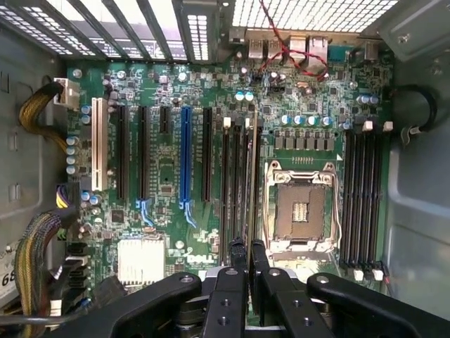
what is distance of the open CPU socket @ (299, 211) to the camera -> approx. 11.0 inches
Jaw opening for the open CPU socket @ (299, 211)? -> approx. 3.0 inches
